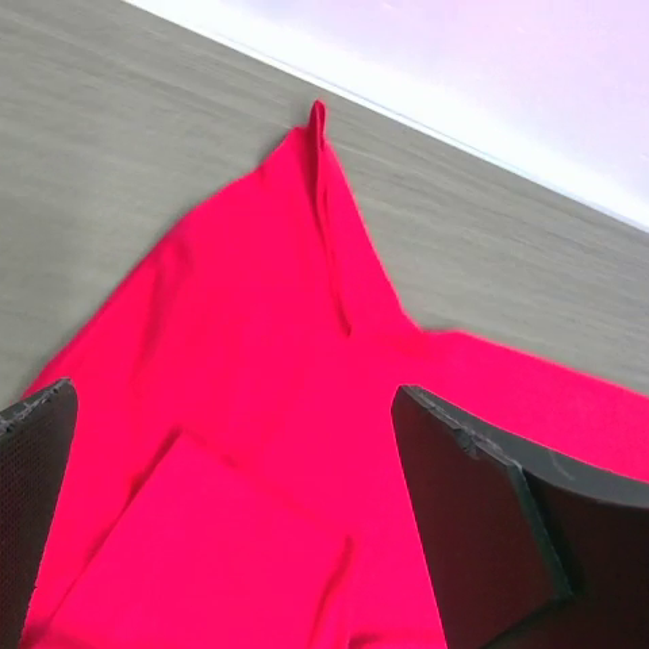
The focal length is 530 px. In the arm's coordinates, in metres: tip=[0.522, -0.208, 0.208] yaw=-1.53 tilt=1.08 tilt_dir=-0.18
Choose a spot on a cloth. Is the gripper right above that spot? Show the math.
Cloth: pixel (233, 513)
Spot straight below the gripper: (127, 402)
Gap right in the image ≈ 0.065 m
Gap up in the image ≈ -0.067 m
Image right, in the arm's axes = (cos(yaw), sin(yaw)) = (cos(-1.53), sin(-1.53)) = (0.041, -0.999)
Image up, in the arm's axes = (-sin(yaw), cos(yaw)) = (0.999, 0.041)
Move = gap right × image right + gap up × image up = 0.065 × (0.041, -0.999) + (-0.067) × (0.999, 0.041) = (-0.064, -0.068) m
Target = tip + move = (0.522, -0.208) + (-0.064, -0.068) = (0.458, -0.276) m
Length of the move = √((-0.064)² + (-0.068)²) = 0.093 m
Lined up (within 0.02 m)? 0.093 ≥ 0.02, so no
